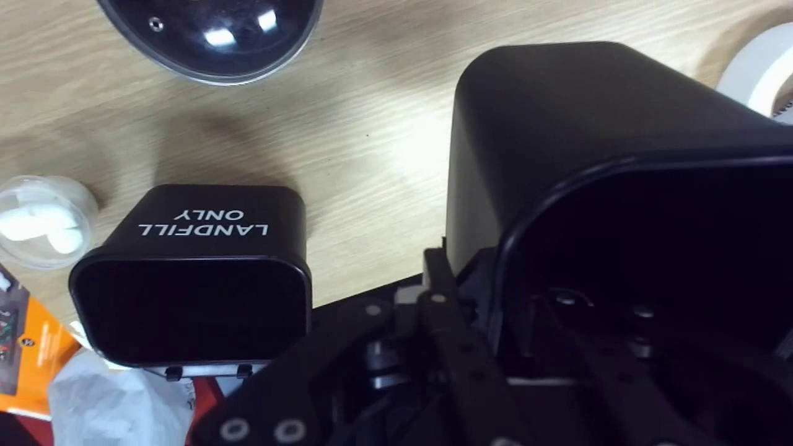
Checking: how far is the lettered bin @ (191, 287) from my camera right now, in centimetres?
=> 49.8 centimetres.
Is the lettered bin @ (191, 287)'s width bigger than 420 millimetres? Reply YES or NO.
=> NO.
